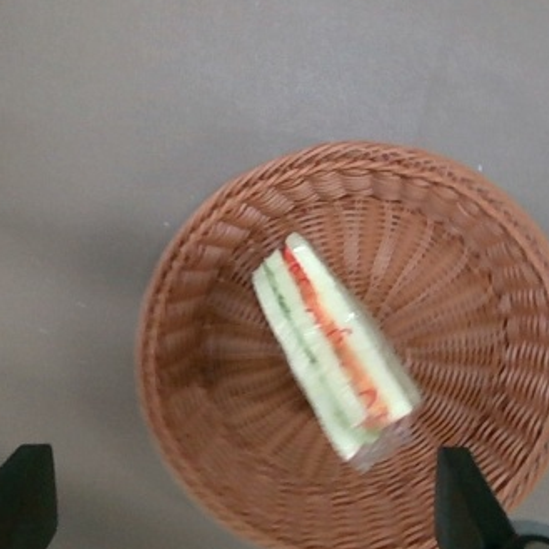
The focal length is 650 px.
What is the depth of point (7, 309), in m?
0.48
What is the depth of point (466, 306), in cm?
46.0
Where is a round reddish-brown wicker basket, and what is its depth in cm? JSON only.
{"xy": [451, 266], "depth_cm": 45.6}
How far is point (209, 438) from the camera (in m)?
0.47
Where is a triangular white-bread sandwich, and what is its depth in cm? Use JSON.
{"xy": [357, 389], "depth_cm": 36.6}
